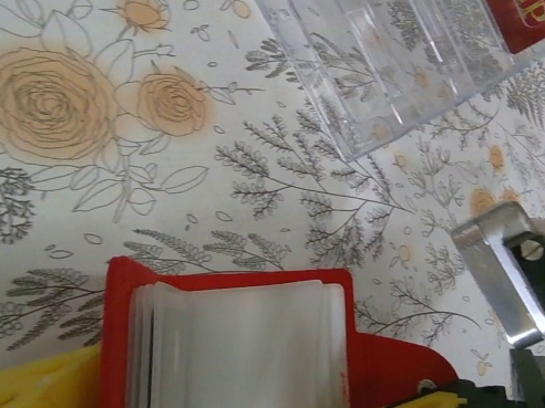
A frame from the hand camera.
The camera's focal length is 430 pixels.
Determine the vertical component, in the gripper camera image, of the pale orange rose at (x=48, y=105)'s offset from the gripper's pointing line. [cm] A rough figure will do.
Answer:
up by 4cm
Find the offset of the red card holder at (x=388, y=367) from the fingertip point, expressed in the gripper frame. [cm] A rough figure will do.
Answer:
right by 2cm, then down by 7cm, then forward by 7cm
Check whether the pale orange rose at (x=48, y=105) lies right of the TCP. Answer yes or no.
Answer:
no
would 4.9cm of forward travel leave the gripper short of the pale orange rose at (x=48, y=105)
Answer yes or no.
Answer:
yes
